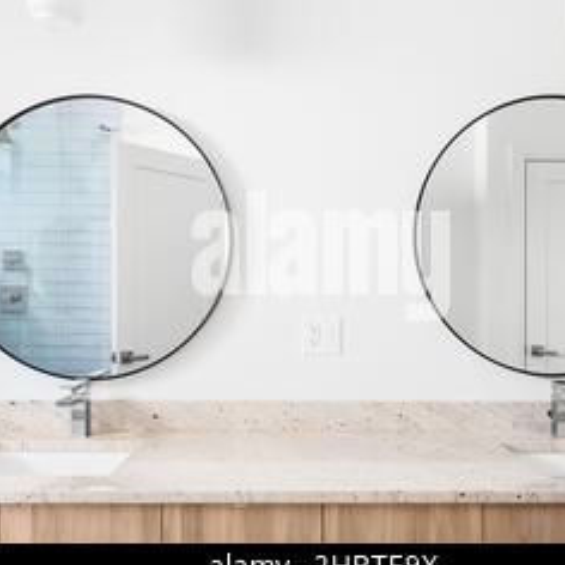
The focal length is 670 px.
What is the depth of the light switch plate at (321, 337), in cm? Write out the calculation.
Edges: (324, 314), (324, 356)
Physical size: about 7.8 cm
Apparent size = 356 - 314 = 42 px
Depth = focal length * physical size / apparent size = 670 * 7.8 / 42 = 124.4 cm
